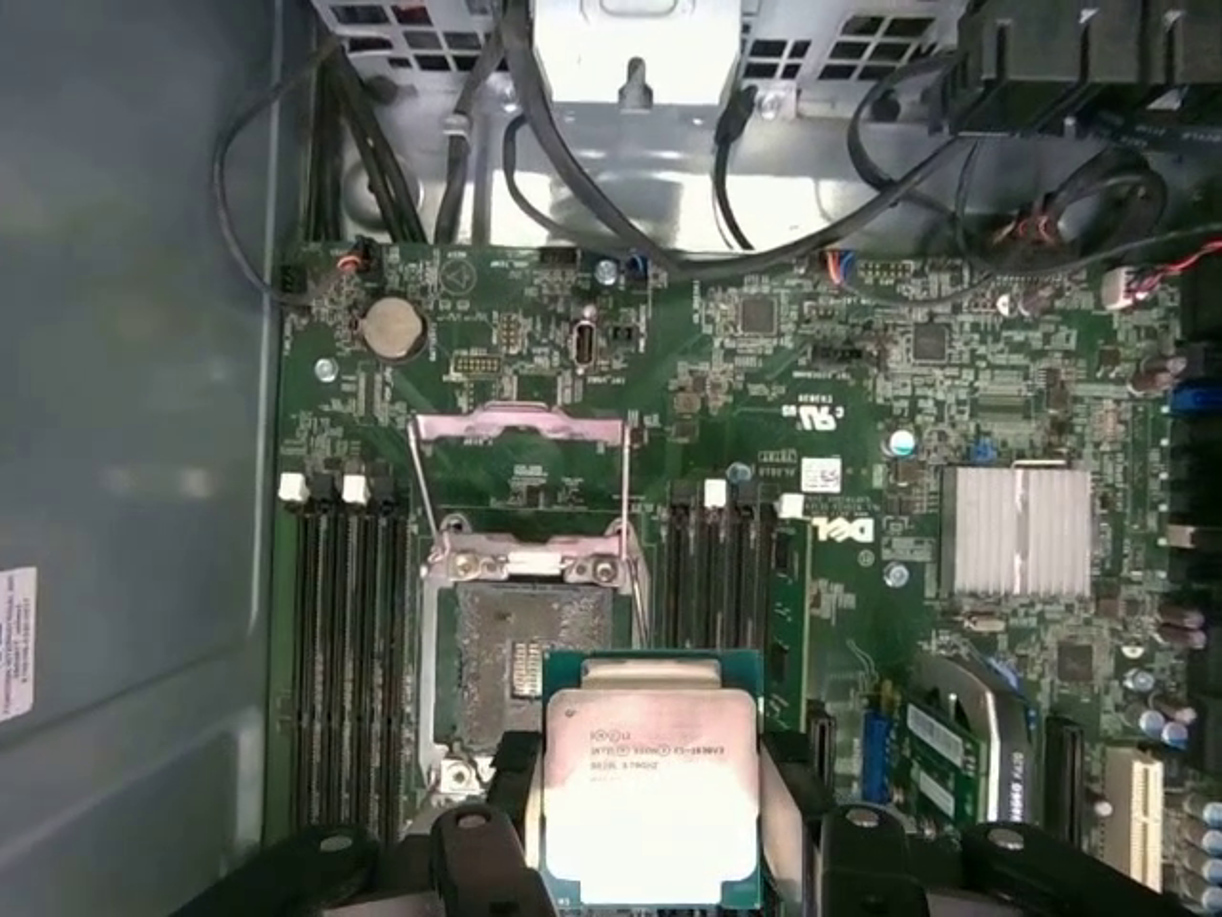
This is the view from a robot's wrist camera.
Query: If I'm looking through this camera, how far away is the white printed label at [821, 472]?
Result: That's 254 mm.
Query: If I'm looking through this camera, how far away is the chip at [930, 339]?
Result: That's 254 mm.
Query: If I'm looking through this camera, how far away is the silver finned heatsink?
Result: That's 241 mm.
